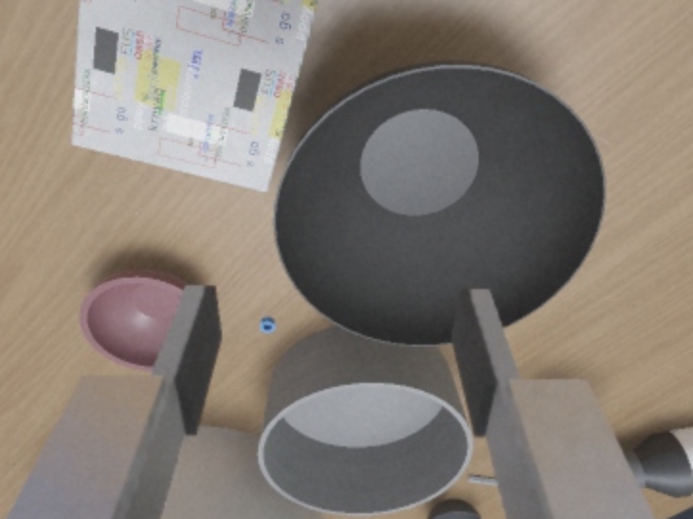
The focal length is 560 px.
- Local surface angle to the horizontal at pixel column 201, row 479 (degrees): 82
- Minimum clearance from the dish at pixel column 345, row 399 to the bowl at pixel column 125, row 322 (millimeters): 57
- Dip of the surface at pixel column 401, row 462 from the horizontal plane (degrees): 86
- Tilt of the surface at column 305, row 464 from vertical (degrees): 4
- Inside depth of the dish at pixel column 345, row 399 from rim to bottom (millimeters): 55
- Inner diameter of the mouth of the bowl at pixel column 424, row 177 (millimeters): 158
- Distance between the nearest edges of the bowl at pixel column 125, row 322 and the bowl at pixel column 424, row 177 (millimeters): 87
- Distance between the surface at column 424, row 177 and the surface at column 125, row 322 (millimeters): 225
